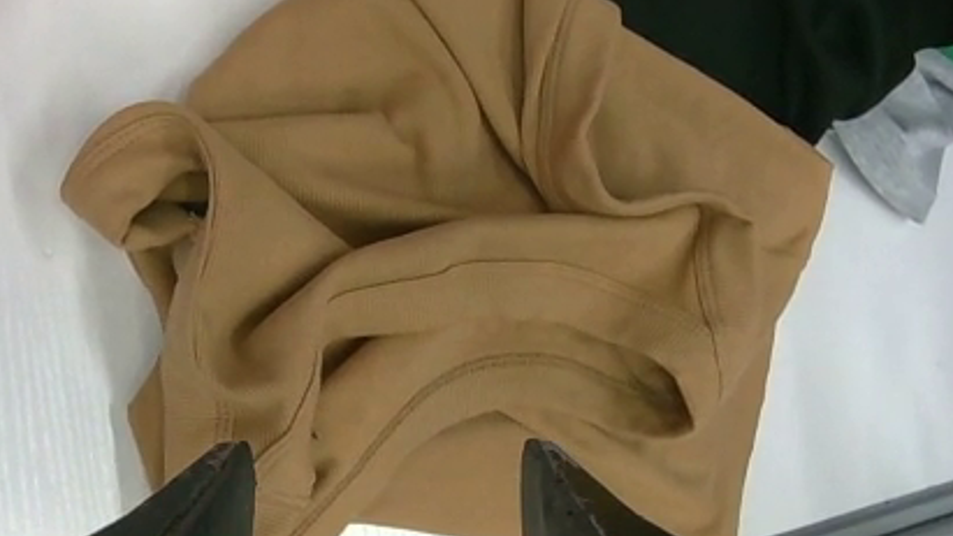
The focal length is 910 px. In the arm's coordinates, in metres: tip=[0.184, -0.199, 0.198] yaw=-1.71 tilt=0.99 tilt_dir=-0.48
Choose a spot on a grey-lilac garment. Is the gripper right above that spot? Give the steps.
Grey-lilac garment: pixel (900, 140)
Where the gripper would land: (155, 423)
Offset right in the image ≈ 0.371 m
Offset up in the image ≈ 0.136 m
Image right, in the arm's axes = (cos(yaw), sin(yaw)) = (cos(-1.71), sin(-1.71)) = (-0.139, -0.990)
Image up, in the arm's axes = (-sin(yaw), cos(yaw)) = (0.990, -0.139)
Move = offset right × image right + offset up × image up = 0.371 × (-0.139, -0.990) + 0.136 × (0.990, -0.139) = (0.083, -0.386) m
Target = tip + move = (0.184, -0.199) + (0.083, -0.386) = (0.267, -0.585) m
Distance to move = √(0.083² + (-0.386)²) = 0.395 m
Lined up (within 0.02 m)? 0.395 ≥ 0.02, so no
